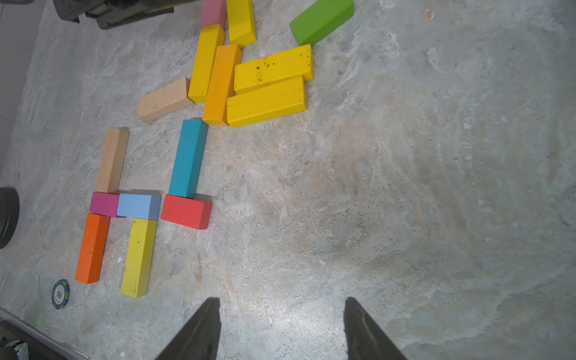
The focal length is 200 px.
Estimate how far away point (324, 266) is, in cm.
19.0
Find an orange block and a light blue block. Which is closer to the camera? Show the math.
Orange block: at (97, 221), depth ≈ 28.9 cm
Light blue block: at (195, 128), depth ≈ 24.9 cm
Compare the depths: 24.9 < 28.9
Closer: light blue block
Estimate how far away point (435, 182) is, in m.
0.169
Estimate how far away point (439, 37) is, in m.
0.183
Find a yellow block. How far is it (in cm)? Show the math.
Location: (213, 34)
Edges: (198, 102), (214, 24)
Span in pixels = √((214 - 198)² + (102 - 24)²) = 80 px
Actual span ≈ 9.7 cm
Distance from the camera = focal length · actual span / span in pixels = 200 · 9.7 / 80 = 24.2 cm
